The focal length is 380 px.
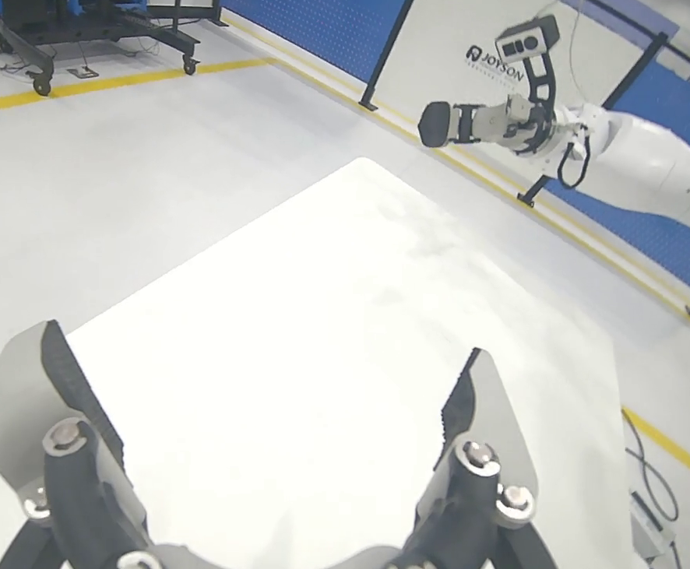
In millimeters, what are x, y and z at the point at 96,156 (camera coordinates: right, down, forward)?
(-992, -528, 1412)

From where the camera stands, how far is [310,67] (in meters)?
3.224

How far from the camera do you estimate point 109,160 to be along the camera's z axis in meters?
1.429

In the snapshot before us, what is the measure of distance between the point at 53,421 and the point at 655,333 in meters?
3.095

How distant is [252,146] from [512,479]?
83.74 inches

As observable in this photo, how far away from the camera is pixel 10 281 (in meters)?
0.888

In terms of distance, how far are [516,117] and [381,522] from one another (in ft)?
1.592

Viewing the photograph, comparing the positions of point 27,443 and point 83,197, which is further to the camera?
point 83,197

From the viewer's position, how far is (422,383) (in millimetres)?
435

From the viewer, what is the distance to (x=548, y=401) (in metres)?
0.531

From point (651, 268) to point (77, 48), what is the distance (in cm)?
403.5

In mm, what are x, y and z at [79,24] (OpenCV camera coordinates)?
(-1338, -1352, 1794)

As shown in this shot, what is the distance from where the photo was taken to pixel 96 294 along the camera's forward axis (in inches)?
38.95

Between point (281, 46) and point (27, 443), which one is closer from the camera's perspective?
point (27, 443)

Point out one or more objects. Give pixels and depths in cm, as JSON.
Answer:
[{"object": "tabletop", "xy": [307, 321], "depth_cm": 41.5}]

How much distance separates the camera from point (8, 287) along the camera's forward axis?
2.862ft

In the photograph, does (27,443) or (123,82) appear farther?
(123,82)

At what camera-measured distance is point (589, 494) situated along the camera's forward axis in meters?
0.445
